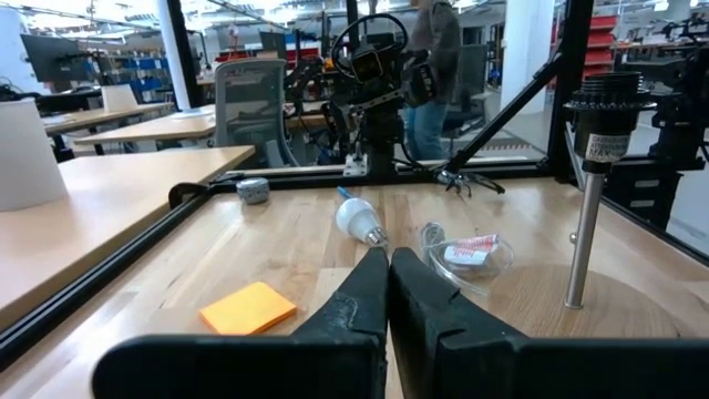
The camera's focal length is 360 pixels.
[INFO] true distance point 443,273 to point 271,221: 12.8 inches
[INFO] true distance point 47,309 to point 363,94: 19.5 inches
[INFO] true distance point 93,40 to point 125,317: 194.4 inches
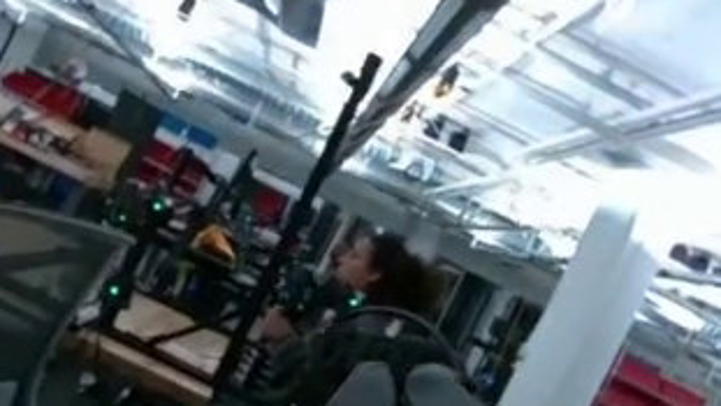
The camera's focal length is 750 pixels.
[INFO] true distance point 717,309 to point 596,198: 45.7 inches
[INFO] true distance point 179,110 to point 311,117: 35.1 inches
[INFO] true distance point 610,265 to point 372,393: 209.0 inches
